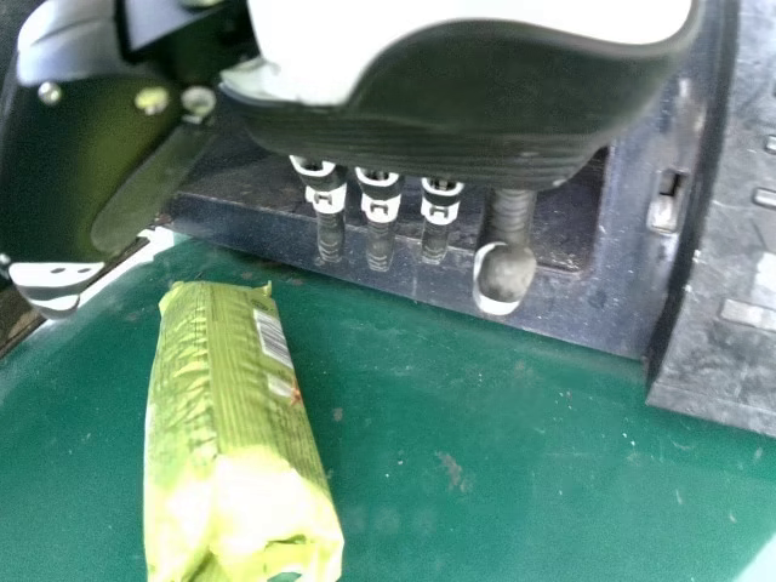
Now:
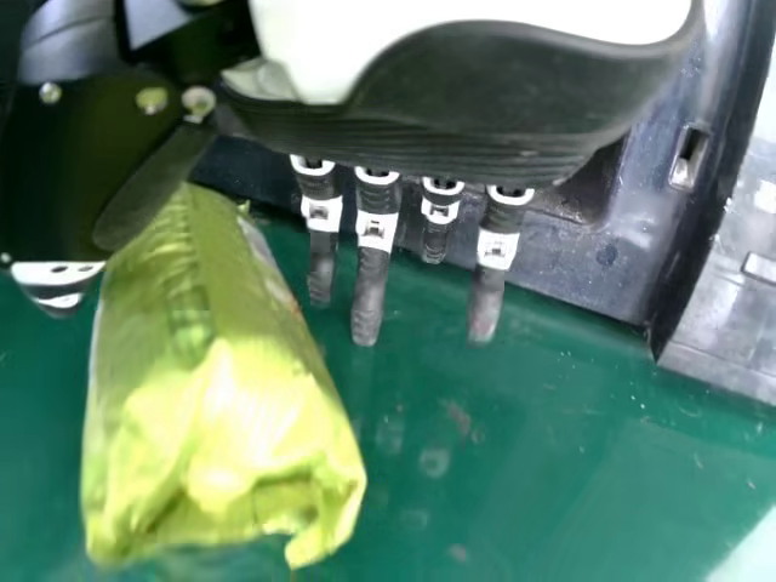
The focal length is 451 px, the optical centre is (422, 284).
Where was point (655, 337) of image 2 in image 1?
[650, 373]
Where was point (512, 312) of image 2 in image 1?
[516, 354]
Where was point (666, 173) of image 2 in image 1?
[645, 219]
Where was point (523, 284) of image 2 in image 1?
[525, 328]
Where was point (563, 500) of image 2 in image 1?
[536, 541]
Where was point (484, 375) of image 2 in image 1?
[479, 426]
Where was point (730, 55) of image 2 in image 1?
[699, 93]
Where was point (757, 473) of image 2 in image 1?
[741, 506]
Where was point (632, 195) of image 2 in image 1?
[615, 242]
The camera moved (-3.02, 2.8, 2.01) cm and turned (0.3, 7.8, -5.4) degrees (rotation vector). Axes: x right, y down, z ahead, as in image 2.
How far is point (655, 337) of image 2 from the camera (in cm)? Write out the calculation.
Match in image 1: (650, 373)
Lens distortion: too large to triangulate
Depth by eye ≈ 18.7 cm
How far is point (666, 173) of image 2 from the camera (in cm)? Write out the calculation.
Match in image 1: (645, 219)
Lens distortion: too large to triangulate
Depth by eye ≈ 17.4 cm
